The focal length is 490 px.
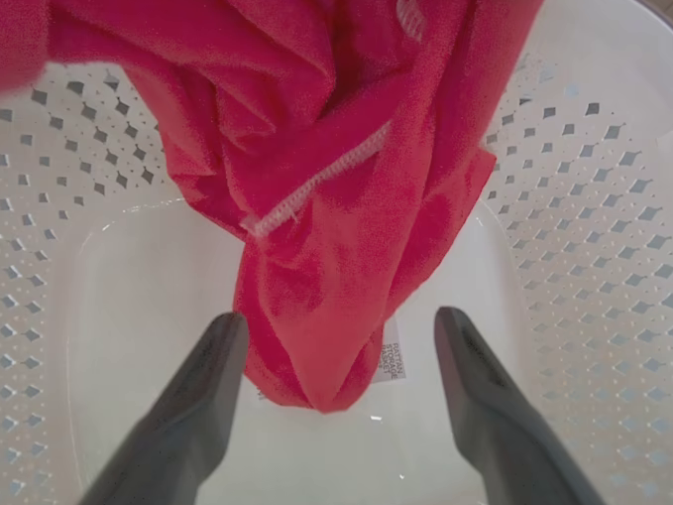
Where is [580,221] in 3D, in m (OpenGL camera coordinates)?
(0.099, 0.012, -0.189)

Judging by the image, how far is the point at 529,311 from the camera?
8.35 inches

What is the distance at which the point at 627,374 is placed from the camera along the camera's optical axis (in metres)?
0.168

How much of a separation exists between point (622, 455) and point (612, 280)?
64 millimetres

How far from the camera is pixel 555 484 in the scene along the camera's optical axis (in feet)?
0.200

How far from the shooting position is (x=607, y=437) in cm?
17.0

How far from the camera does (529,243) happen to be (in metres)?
0.214

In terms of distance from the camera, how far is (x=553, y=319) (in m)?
0.200

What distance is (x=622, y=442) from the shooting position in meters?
0.165

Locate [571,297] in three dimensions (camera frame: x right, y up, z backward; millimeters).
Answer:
(97, -19, -193)

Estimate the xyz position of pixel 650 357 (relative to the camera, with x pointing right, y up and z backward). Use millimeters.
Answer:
(112, -37, -162)

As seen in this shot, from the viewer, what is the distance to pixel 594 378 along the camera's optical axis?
0.180 meters

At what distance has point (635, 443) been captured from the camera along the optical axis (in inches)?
6.33

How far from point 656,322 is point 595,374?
3.2 cm
